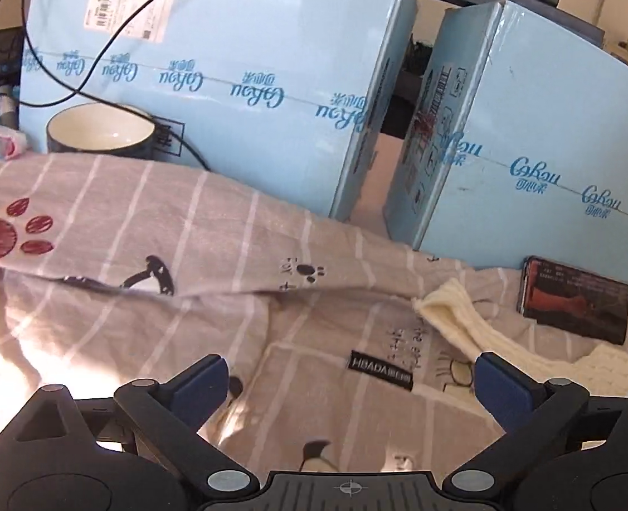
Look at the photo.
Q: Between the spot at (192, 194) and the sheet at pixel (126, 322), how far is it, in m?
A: about 0.113 metres
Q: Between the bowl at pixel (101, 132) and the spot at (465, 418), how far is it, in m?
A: about 0.400 metres
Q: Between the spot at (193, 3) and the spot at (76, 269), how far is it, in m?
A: about 0.266 metres
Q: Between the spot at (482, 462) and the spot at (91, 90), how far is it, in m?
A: about 0.503 metres
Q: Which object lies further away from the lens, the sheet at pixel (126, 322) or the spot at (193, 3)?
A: the spot at (193, 3)
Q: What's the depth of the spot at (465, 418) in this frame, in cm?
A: about 24.1 centimetres
